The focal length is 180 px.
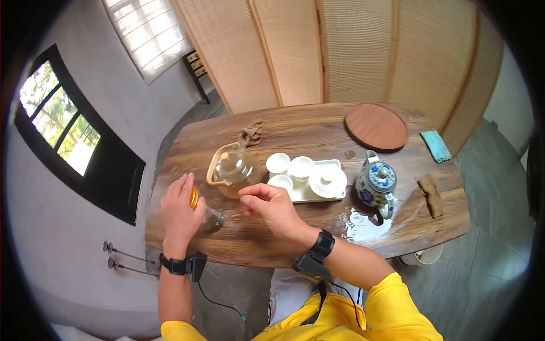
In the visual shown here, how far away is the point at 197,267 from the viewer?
1.032ft

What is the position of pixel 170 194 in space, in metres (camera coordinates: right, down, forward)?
(-0.233, 0.040, 0.339)

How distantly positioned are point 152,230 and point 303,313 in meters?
0.584

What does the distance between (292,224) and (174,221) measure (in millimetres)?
234

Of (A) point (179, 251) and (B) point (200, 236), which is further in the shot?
(B) point (200, 236)

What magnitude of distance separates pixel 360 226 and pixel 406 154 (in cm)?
30.7

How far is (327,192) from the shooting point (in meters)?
0.408

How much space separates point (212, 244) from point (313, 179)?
1.087 ft

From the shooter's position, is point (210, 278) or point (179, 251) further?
point (210, 278)

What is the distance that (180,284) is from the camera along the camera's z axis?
27.6 cm

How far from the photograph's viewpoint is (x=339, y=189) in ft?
1.339

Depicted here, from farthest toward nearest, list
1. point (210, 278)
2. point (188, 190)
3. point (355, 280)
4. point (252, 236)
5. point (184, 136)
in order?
1. point (210, 278)
2. point (184, 136)
3. point (252, 236)
4. point (188, 190)
5. point (355, 280)

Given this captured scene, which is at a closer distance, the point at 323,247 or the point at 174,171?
the point at 323,247

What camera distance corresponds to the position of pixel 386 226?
38.9cm

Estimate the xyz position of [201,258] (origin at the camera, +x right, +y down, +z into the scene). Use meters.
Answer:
(-0.155, 0.174, 0.322)

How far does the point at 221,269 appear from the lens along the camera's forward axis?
1.062 metres

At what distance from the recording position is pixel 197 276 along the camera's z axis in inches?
12.51

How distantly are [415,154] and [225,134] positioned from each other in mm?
724

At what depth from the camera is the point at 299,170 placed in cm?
45.4

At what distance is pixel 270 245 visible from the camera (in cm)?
42.5

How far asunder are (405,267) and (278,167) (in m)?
1.076

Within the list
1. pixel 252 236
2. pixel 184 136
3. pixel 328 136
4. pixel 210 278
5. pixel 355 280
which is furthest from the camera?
pixel 210 278

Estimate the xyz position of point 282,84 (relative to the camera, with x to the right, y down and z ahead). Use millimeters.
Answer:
(67, -729, 1234)
